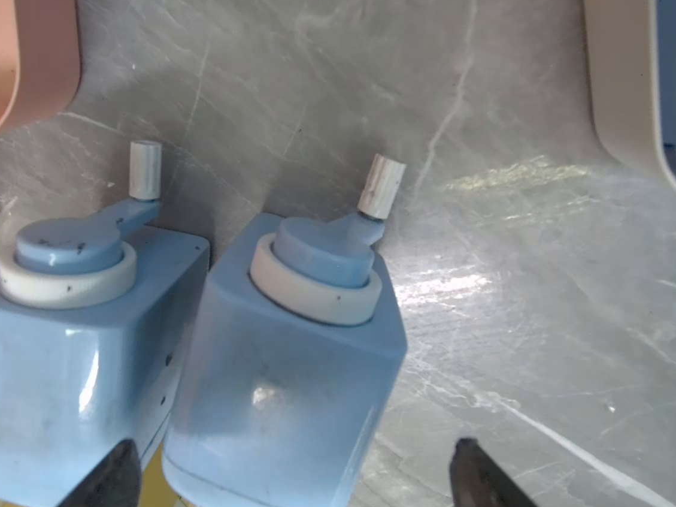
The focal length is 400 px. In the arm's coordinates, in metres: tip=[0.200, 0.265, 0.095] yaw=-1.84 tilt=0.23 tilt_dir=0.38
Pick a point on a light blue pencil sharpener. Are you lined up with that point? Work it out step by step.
Light blue pencil sharpener: pixel (294, 358)
Going straight down, the gripper lands at: (301, 446)
Offset right in the picture ≈ -0.003 m
Offset up in the picture ≈ 0.023 m
Picture right, in the arm's axes = (cos(yaw), sin(yaw)) = (cos(-1.84), sin(-1.84)) = (-0.266, -0.964)
Picture up, in the arm's axes = (-sin(yaw), cos(yaw)) = (0.964, -0.266)
Move = offset right × picture right + offset up × picture up = -0.003 × (-0.266, -0.964) + 0.023 × (0.964, -0.266) = (0.023, -0.003) m
Target = tip + move = (0.200, 0.265) + (0.023, -0.003) = (0.223, 0.262) m
Length of the move = √(0.023² + (-0.003)²) = 0.023 m
Lined up (within 0.02 m)? 0.023 ≥ 0.02, so no
